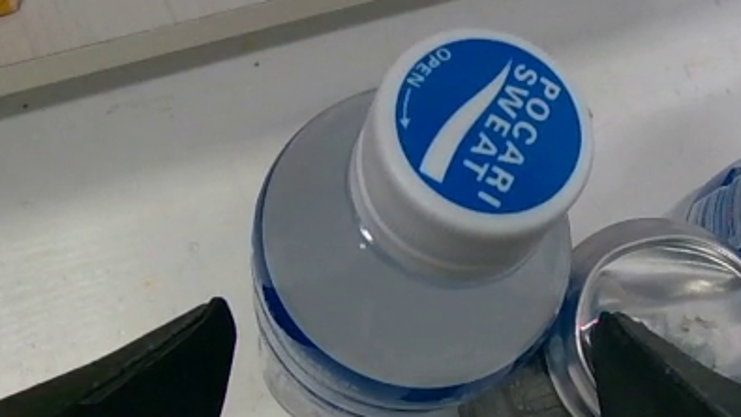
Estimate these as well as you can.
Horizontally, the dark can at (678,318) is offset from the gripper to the right.
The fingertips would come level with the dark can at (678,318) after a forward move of 0.006m.
